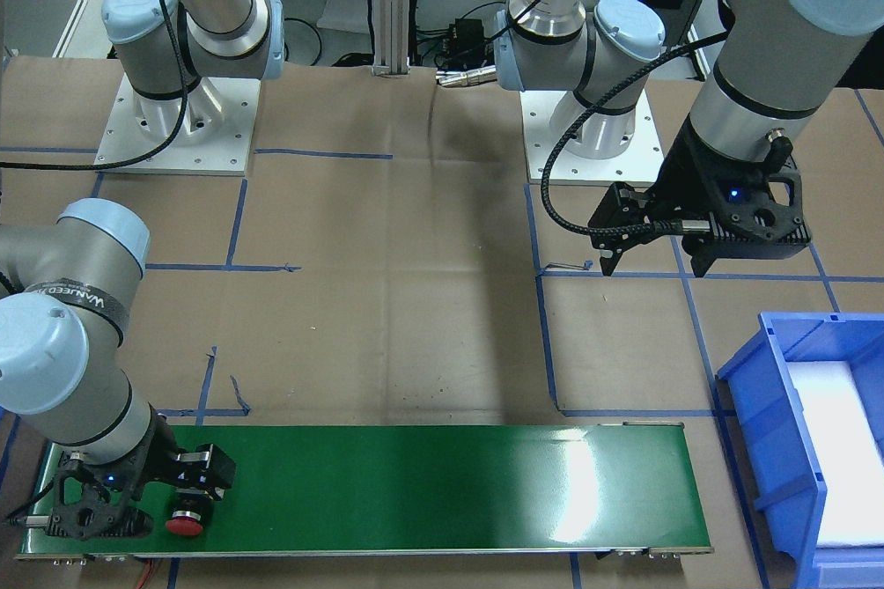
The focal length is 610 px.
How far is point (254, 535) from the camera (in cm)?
69.8
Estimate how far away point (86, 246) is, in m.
0.499
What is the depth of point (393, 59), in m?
1.155
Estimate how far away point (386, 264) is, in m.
0.977
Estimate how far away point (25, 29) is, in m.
2.483
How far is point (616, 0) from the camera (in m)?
0.955
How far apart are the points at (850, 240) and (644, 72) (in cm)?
46.4
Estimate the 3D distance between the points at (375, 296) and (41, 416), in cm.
54.8
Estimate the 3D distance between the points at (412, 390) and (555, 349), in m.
0.222
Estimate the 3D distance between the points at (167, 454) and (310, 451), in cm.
20.2
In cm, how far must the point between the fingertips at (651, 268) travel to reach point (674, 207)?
10.1
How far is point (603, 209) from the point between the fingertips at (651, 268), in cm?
10.3
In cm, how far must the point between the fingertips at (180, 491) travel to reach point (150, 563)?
12.0
